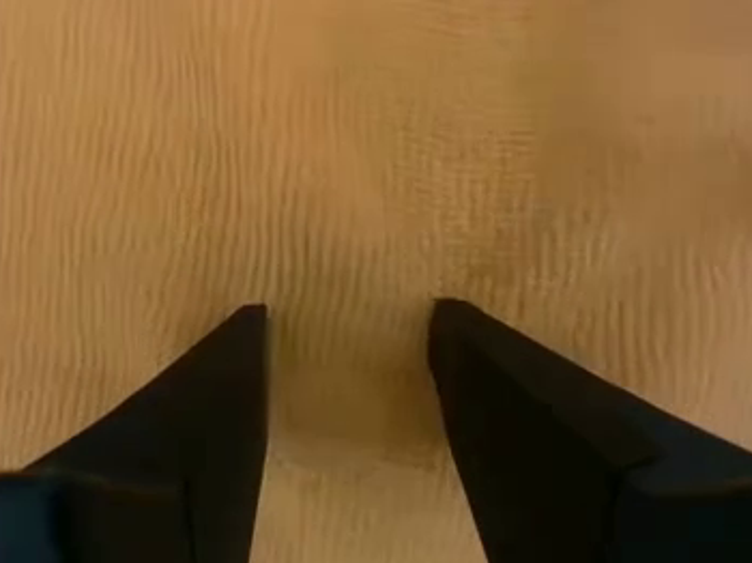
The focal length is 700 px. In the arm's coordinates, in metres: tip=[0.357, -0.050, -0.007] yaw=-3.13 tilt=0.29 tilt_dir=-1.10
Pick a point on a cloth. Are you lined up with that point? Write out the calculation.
Cloth: at (59, 84)
Where the gripper would land: (347, 333)
Offset right in the image: about -0.047 m
Offset up in the image: about 0.040 m
Image right, in the arm's axes = (cos(yaw), sin(yaw)) = (cos(-3.13), sin(-3.13)) = (-1.000, -0.012)
Image up, in the arm's axes = (-sin(yaw), cos(yaw)) = (0.012, -1.000)
Move = offset right * image right + offset up * image up = -0.047 * (-1.000, -0.012) + 0.040 * (0.012, -1.000) = (0.047, -0.039) m
Target = tip + move = (0.357, -0.050) + (0.047, -0.039) = (0.404, -0.089) m
Distance to move = sqrt(0.047^2 + (-0.039)^2) = 0.061 m
Lined up (within 0.02 m)? 0.061 >= 0.02, so no
